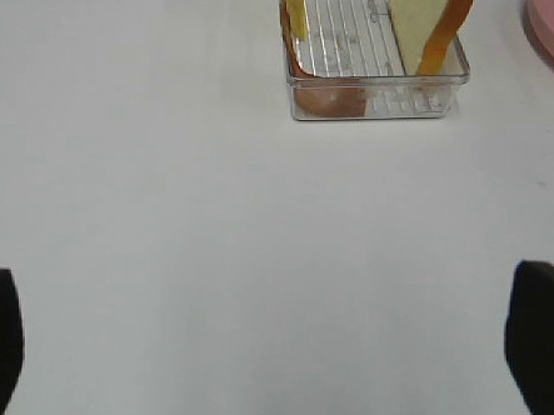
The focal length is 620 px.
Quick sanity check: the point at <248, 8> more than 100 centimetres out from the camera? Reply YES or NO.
NO
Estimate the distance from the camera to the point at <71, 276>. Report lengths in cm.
Approximately 38.9 centimetres
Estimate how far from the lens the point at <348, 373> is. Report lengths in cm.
Approximately 36.3 centimetres
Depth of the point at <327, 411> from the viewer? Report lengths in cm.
Approximately 35.1 centimetres
